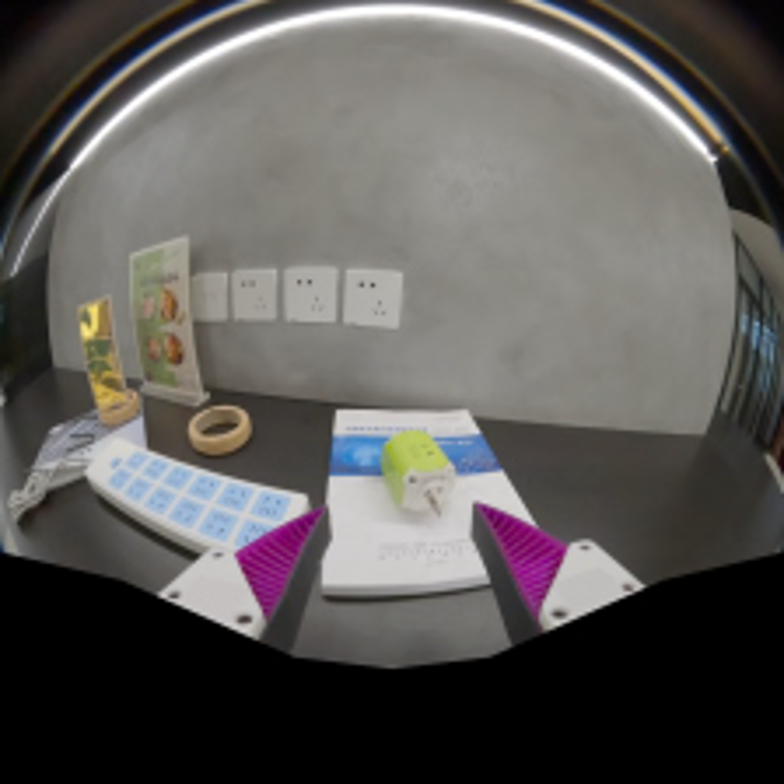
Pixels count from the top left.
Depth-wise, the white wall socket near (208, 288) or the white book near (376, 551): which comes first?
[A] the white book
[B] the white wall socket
A
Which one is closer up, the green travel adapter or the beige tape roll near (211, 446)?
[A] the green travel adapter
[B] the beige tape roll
A
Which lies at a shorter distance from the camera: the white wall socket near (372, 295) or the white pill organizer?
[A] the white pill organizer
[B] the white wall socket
A
